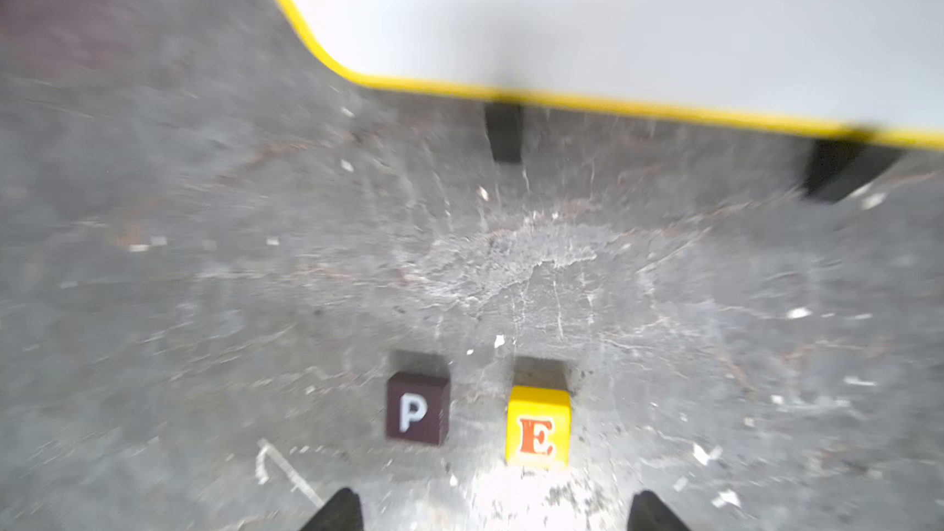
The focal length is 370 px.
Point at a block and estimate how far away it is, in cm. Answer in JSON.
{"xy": [539, 408], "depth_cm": 17.2}
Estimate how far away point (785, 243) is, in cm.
16.6
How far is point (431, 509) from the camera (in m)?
0.207
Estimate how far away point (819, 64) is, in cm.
11.8
